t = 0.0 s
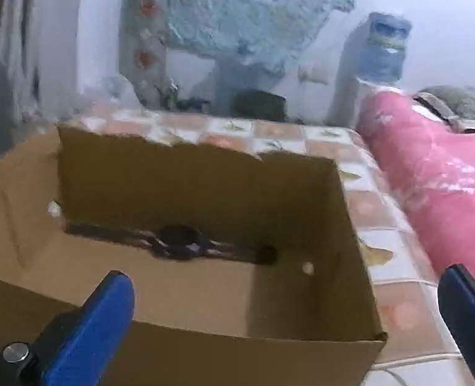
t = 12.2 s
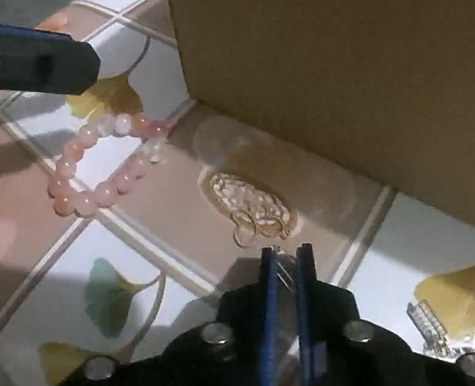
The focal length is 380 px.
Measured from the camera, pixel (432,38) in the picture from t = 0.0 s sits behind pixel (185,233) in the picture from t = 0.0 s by 1.46 meters.
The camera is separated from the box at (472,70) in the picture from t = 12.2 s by 0.08 meters.
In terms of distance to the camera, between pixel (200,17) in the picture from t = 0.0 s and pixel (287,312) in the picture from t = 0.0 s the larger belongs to pixel (200,17) in the picture from t = 0.0 s.
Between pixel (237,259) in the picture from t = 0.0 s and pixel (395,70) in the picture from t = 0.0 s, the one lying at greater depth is pixel (395,70) in the picture from t = 0.0 s.
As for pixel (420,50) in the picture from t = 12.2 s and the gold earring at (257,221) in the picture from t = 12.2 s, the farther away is the gold earring at (257,221) in the picture from t = 12.2 s.
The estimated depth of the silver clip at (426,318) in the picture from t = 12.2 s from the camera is 0.11 meters.
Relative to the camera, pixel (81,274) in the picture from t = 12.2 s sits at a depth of 0.14 meters.
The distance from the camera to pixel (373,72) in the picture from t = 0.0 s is 1.88 meters.
